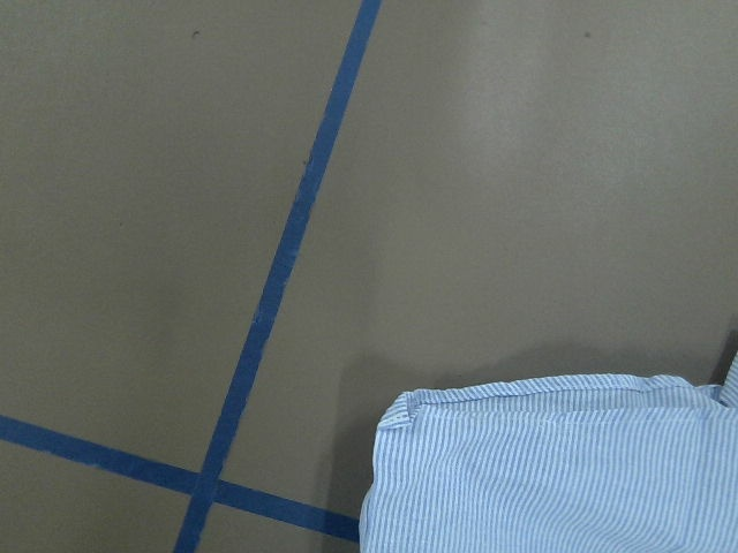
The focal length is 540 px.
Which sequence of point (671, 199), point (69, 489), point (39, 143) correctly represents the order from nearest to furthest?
point (69, 489) → point (39, 143) → point (671, 199)

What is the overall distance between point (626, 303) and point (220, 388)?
20.7 cm

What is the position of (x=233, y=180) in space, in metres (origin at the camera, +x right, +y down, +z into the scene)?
(-0.068, -0.049, 0.267)

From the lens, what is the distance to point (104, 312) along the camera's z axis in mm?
250

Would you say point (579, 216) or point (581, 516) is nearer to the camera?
point (581, 516)

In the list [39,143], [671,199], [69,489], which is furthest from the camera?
[671,199]

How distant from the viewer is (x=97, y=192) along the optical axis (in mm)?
259

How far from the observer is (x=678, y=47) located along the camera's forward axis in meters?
0.305

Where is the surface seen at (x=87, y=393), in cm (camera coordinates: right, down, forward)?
(-12.9, 5.2, 24.4)

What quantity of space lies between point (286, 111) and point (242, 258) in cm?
8.0

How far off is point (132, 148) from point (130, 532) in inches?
7.07

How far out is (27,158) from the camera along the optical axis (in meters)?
0.258

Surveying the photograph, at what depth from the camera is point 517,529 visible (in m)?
0.240

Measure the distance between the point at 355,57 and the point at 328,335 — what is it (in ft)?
0.486

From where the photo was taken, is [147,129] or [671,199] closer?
[147,129]

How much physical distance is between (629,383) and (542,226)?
87 millimetres

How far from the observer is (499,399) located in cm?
24.6

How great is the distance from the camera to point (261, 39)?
280mm

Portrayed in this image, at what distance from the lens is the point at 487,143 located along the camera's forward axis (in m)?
0.283

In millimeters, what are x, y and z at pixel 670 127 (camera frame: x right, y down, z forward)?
(166, -84, 296)

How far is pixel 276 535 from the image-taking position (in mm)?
242

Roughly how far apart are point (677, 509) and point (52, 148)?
0.341 m

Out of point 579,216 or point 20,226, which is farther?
point 579,216
